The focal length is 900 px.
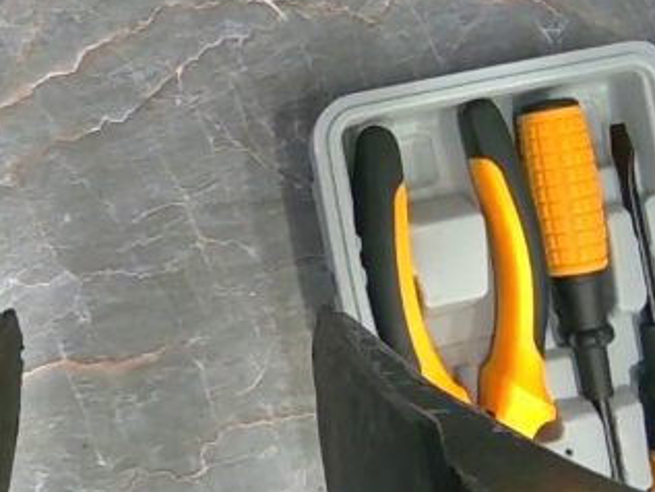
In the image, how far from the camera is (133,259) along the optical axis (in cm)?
28.2

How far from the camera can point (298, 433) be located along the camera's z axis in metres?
0.30

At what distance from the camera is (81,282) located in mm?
278

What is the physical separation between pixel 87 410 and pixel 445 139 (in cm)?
14.6

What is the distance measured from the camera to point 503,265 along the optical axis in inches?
11.60

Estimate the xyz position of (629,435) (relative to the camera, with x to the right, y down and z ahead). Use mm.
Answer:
(95, 61, 308)

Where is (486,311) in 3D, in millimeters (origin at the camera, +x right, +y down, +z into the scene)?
(50, 21, 305)

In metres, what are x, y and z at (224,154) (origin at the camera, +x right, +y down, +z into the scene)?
(-0.034, -0.030, 0.289)

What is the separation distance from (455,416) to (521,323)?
0.20 m

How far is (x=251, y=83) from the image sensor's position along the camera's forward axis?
291mm

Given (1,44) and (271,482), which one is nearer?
(1,44)

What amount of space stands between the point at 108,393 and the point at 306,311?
0.229 ft

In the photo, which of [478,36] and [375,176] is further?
[478,36]

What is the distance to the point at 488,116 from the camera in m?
0.29

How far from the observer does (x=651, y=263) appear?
312mm

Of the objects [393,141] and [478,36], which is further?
[478,36]

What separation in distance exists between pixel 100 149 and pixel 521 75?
0.13m

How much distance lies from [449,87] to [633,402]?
0.12m

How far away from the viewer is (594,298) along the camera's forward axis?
11.83 inches

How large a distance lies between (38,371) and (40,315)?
1.8 cm

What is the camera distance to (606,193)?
0.31 meters
